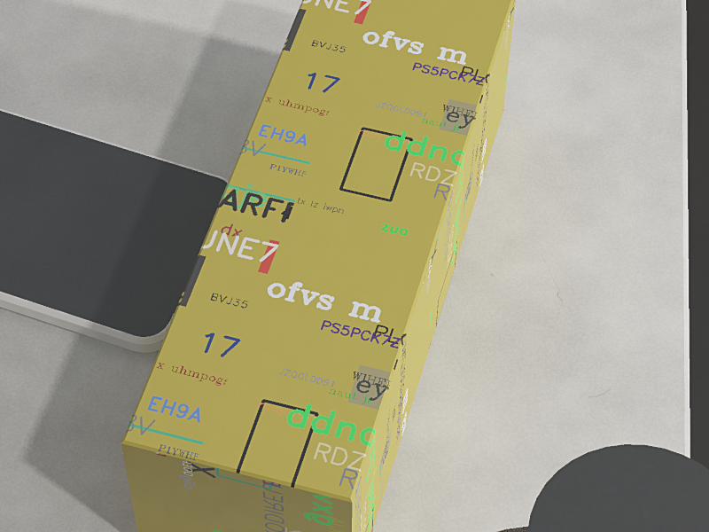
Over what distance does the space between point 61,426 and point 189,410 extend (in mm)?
87

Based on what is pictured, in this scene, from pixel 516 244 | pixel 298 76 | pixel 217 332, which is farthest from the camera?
pixel 516 244

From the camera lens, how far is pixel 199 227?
25.80 inches

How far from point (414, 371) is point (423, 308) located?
27 millimetres

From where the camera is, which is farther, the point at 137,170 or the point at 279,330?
the point at 137,170

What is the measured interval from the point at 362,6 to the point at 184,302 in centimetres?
13.1

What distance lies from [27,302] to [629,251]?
0.678 feet

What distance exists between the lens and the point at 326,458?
1.767 feet

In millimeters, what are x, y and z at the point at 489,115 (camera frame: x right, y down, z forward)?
(46, -51, 652)

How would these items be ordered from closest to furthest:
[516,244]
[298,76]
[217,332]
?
1. [217,332]
2. [298,76]
3. [516,244]

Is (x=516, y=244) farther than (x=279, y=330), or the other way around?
(x=516, y=244)

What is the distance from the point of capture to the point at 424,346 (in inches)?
24.34

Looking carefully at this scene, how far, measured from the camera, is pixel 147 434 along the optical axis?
54.3 cm

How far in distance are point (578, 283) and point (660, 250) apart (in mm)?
33

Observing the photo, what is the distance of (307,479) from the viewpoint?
53.5 cm

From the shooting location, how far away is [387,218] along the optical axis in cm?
58.8

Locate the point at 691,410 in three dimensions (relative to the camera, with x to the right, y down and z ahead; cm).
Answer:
(24.7, 10.5, 139.7)

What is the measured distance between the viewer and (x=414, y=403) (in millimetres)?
625

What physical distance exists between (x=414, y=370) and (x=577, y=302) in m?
0.07

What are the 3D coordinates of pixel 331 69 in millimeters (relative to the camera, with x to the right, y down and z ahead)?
(-7, -64, 622)

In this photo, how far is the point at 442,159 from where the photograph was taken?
60.1 cm

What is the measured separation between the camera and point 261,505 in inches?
21.60

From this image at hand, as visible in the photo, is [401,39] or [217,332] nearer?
[217,332]
